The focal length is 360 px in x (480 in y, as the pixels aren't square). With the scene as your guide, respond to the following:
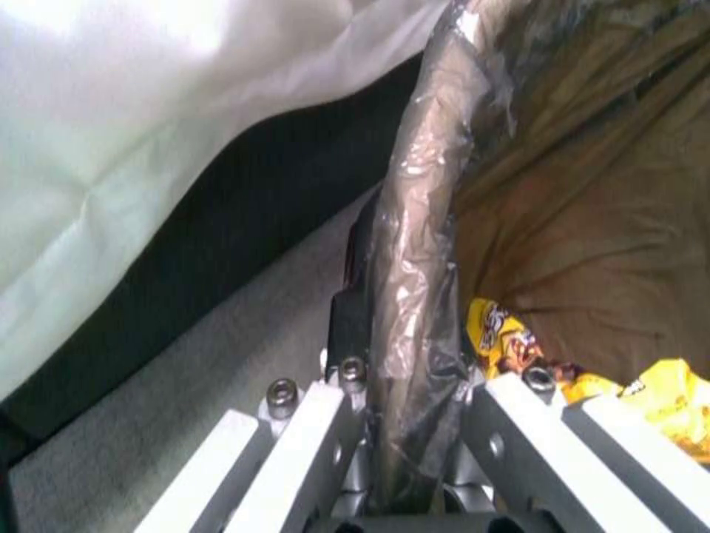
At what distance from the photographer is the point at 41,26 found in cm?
7.3

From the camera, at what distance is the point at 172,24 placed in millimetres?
91

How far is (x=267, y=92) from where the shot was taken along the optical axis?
14.0 cm

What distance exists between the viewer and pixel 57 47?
0.255 feet
